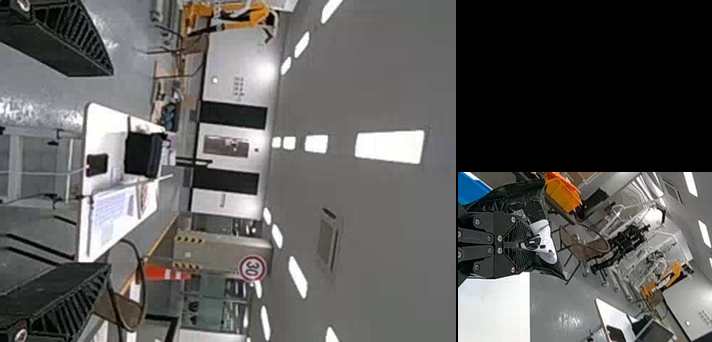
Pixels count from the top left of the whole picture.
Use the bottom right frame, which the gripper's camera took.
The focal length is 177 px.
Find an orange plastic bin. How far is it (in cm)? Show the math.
Position in the image: (561, 195)
Edges: (545, 177), (578, 205)
Size in pixels = √((578 − 545)² + (205 − 177)²) = 43 px
True size ≈ 35.5 cm
Depth = focal length × true size ÷ size in pixels = 177 × 35.5 ÷ 43 = 146.1 cm
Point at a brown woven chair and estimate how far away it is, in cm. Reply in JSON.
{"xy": [591, 248], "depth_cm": 196.6}
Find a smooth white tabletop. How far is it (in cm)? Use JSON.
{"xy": [492, 308], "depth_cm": 39.6}
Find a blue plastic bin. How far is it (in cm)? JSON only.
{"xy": [458, 177], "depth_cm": 49.9}
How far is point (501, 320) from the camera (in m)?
0.399
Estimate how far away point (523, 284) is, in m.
0.527
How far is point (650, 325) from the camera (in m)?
0.864
